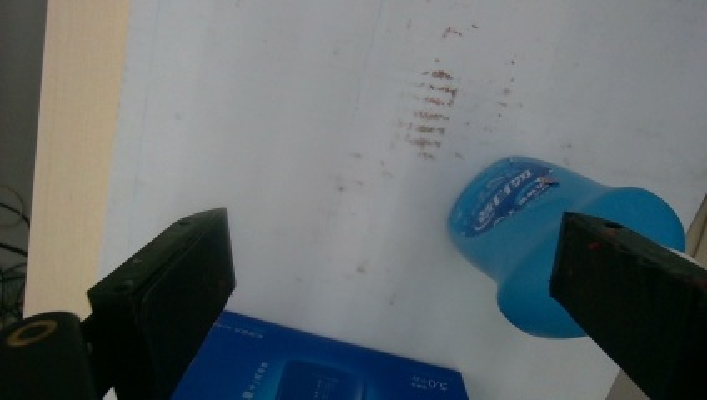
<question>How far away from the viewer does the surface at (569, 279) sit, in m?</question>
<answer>0.089 m</answer>
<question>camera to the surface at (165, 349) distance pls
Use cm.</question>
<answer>6.7 cm</answer>
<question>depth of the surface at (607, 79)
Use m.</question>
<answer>0.299 m</answer>
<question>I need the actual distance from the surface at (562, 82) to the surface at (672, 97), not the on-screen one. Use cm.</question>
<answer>9.1 cm</answer>
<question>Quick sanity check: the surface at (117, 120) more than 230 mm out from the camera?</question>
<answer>yep</answer>
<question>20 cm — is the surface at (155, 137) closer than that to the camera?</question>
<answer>nope</answer>
